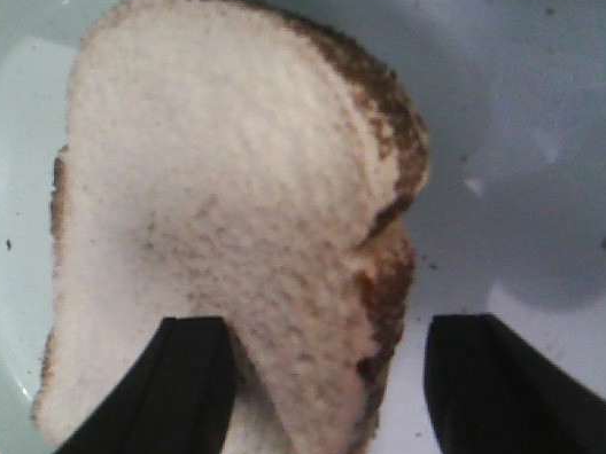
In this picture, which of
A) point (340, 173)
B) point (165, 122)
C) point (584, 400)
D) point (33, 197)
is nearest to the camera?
point (584, 400)

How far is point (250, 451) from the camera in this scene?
126 millimetres

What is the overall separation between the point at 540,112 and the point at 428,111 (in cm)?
2.5

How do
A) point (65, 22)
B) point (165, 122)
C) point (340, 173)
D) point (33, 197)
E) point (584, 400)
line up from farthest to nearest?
point (33, 197) → point (65, 22) → point (165, 122) → point (340, 173) → point (584, 400)

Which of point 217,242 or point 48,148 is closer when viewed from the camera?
point 217,242

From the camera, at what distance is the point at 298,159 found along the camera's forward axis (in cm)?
10.4

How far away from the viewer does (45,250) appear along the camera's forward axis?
21.7 centimetres

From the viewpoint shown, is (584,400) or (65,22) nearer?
(584,400)

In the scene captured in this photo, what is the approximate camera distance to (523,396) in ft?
0.279

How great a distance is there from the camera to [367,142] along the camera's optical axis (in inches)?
3.85

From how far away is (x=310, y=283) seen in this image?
0.355ft

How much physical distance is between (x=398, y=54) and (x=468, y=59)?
0.056ft

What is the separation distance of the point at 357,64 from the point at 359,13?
0.043m

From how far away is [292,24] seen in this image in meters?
0.104

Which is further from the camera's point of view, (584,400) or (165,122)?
(165,122)

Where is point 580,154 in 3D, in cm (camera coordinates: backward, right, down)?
(-11.9, 5.9, -1.5)

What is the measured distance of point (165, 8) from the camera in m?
0.117

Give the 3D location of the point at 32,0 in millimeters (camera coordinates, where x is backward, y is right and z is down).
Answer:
(-185, -88, -74)

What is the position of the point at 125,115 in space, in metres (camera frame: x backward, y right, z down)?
(-0.131, -0.041, -0.026)

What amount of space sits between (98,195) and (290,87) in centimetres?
6.7

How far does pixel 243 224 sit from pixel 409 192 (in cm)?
3.4

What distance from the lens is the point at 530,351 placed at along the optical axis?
0.093 meters
